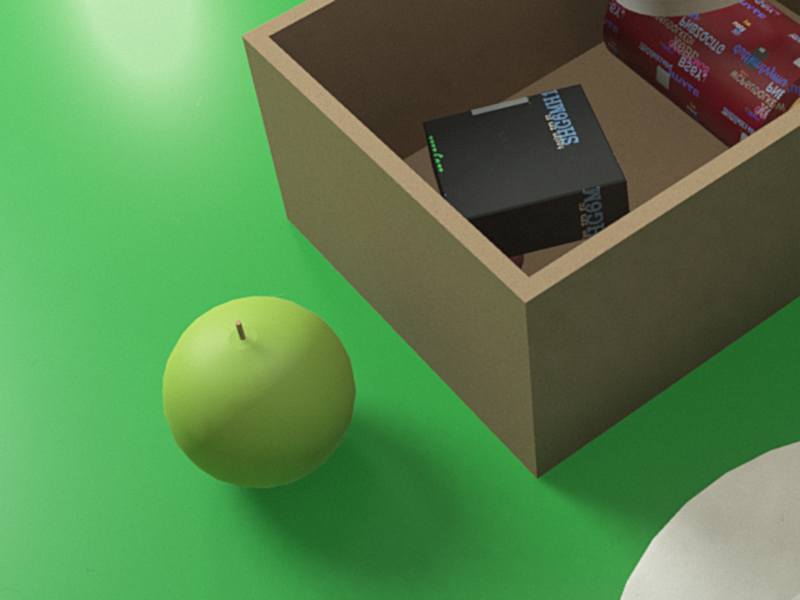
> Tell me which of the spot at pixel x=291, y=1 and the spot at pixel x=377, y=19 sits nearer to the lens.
spot at pixel x=377, y=19
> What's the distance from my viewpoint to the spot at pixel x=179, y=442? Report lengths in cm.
60.9
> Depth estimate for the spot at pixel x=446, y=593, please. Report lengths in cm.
59.7
